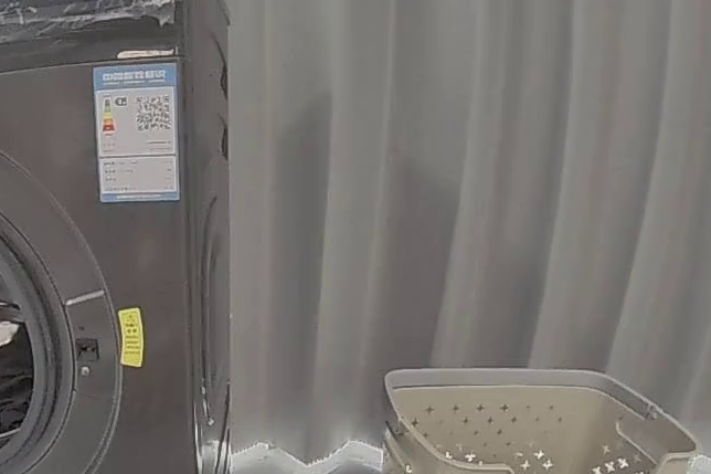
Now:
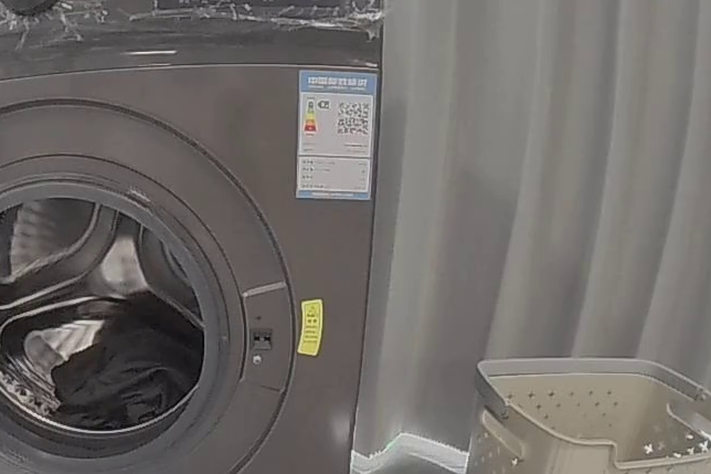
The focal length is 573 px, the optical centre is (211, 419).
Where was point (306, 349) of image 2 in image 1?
[130, 360]
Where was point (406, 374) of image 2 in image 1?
[351, 381]
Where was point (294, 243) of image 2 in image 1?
[105, 250]
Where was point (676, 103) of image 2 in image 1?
[646, 87]
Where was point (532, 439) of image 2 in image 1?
[421, 460]
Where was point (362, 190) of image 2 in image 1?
[169, 190]
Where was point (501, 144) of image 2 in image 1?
[444, 135]
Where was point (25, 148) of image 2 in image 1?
out of view
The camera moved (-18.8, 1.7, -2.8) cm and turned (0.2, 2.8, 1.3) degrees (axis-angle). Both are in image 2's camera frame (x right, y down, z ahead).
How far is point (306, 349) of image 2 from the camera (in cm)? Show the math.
Match in image 1: (130, 360)
Lens distortion: small
Corrected for the turn = (130, 360) rotated by (-0.2, -2.8, -1.3) degrees = (100, 364)
Disparity in x = 100 - 306 = -206 px
Pixels from centre = 100 - 211 = -111 px
Depth = (focal length · move right - pixels from centre · move ahead) / disparity = (573 · (-18.8) - (-111) · (-2.8)) / (-206) = (-10772.4 - 310.8) / (-206) = -11083.2 / (-206) = 53.8 cm
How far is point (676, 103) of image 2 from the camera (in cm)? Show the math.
Match in image 1: (646, 87)
Lens distortion: too large to triangulate
Depth by eye ≈ 82.1 cm
